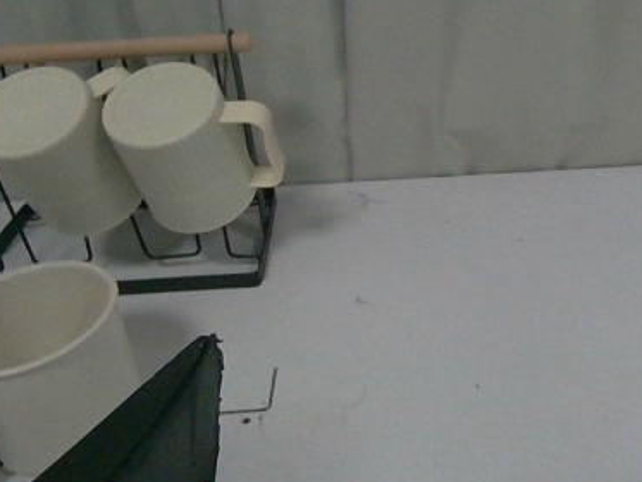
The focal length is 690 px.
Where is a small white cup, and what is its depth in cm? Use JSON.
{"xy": [35, 126], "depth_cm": 41.1}
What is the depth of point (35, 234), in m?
0.575
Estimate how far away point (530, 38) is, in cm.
56.8
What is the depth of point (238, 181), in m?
0.477
